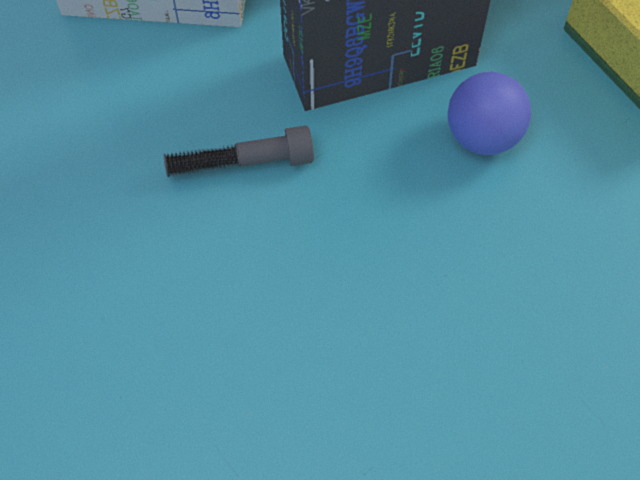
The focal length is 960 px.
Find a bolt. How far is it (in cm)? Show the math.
Position in the image: (248, 153)
Endpoints: (164, 164), (312, 143)
Size in the image = sqrt((312 - 164)^2 + (164 - 143)^2) = 149 px
True size: about 7.1 cm
Depth = focal length * true size / size in the image = 960 * 7.1 / 149 = 45.7 cm
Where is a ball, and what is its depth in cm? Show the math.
Position in the image: (489, 113)
Endpoints: (447, 113), (530, 113)
Size in the image = 530 - 447 = 83 px
True size: about 3.9 cm
Depth = focal length * true size / size in the image = 960 * 3.9 / 83 = 45.1 cm
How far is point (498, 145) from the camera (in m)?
0.454
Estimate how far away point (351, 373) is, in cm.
42.4
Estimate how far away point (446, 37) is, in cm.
47.3
